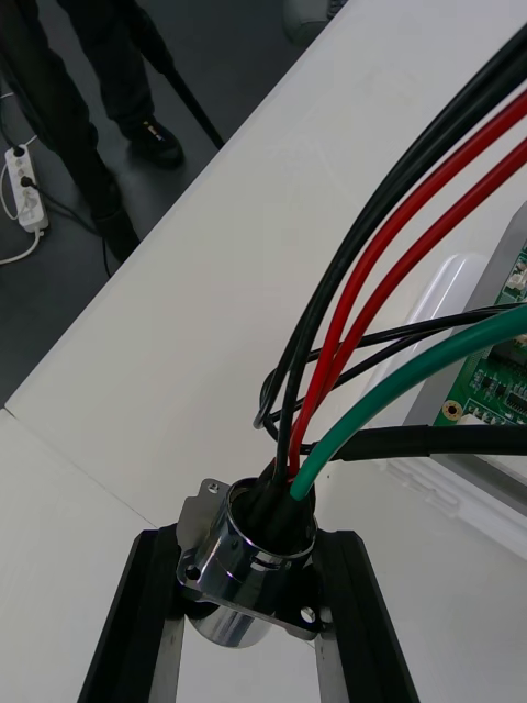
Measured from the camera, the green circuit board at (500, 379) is 21.1 cm away.
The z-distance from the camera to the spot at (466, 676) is 29.0 cm.
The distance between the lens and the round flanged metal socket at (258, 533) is 9.8 cm.
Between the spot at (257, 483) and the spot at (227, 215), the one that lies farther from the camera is the spot at (227, 215).
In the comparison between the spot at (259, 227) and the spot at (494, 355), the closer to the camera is the spot at (494, 355).
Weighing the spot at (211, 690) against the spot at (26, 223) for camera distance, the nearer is the spot at (211, 690).
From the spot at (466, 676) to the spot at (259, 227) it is 39.0 cm.
